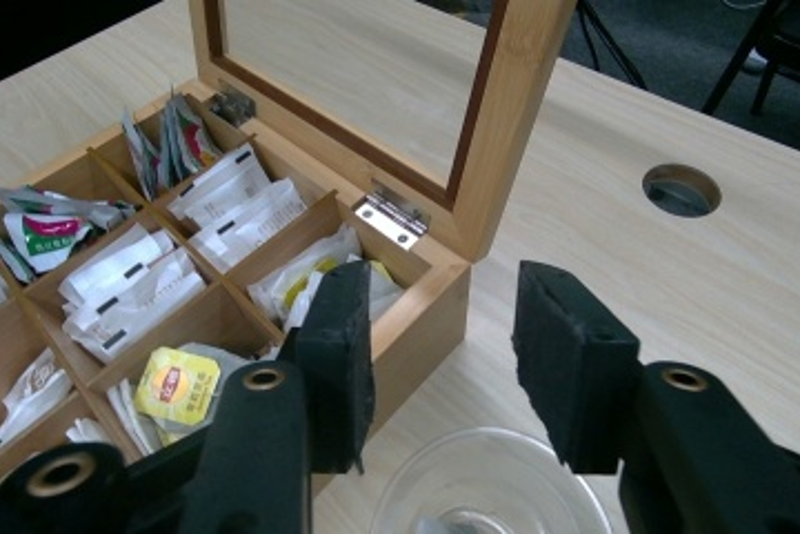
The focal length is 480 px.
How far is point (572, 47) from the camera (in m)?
1.461
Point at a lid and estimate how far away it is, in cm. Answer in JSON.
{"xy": [401, 87], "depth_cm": 21.7}
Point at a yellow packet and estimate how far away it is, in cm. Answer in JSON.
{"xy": [181, 372], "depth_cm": 20.6}
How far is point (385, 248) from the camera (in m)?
0.239
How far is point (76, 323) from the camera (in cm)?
22.7
